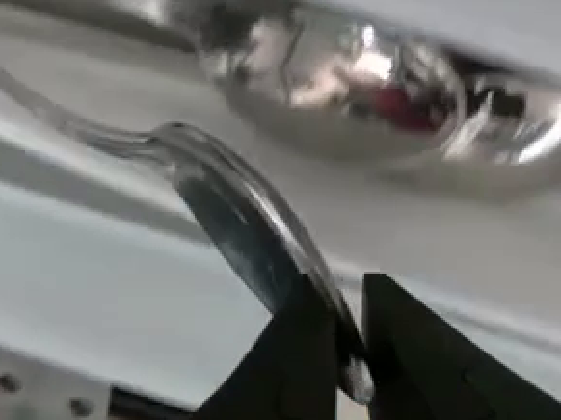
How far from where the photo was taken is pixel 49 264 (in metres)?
0.205

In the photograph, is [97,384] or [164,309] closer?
[164,309]

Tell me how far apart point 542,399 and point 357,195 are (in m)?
0.096

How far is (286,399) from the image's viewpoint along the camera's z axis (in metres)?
0.064

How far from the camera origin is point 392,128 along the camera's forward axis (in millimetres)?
132

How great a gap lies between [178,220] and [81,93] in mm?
56

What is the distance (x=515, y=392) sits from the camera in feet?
0.218

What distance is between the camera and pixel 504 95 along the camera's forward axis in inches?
5.31

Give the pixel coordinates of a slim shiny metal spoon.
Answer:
(236, 199)

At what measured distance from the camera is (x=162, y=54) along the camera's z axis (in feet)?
0.529

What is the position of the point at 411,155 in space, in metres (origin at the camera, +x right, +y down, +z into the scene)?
(0.029, -0.012, 0.138)

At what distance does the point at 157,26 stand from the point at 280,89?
42 millimetres

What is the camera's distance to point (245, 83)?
135 millimetres

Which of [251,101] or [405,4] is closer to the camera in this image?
[405,4]

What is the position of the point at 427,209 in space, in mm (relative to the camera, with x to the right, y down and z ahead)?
(37, 0, 159)

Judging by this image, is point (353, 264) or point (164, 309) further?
point (164, 309)

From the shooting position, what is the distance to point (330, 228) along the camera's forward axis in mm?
151

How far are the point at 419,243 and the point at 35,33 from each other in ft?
0.373
